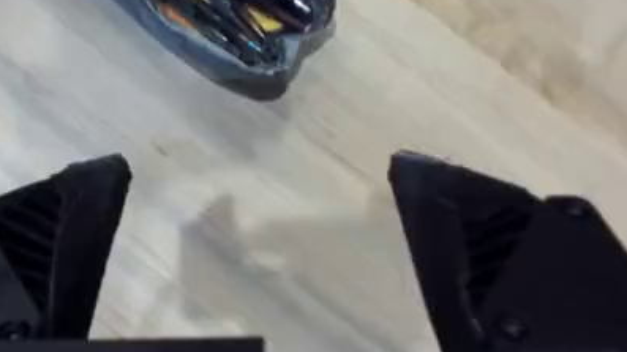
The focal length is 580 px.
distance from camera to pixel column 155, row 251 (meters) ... 0.423
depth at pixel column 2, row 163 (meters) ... 0.412
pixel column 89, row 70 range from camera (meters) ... 0.420
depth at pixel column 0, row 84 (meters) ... 0.413
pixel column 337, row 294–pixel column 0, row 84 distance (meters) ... 0.297
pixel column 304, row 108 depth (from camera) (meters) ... 0.436
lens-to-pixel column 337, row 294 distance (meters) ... 0.435
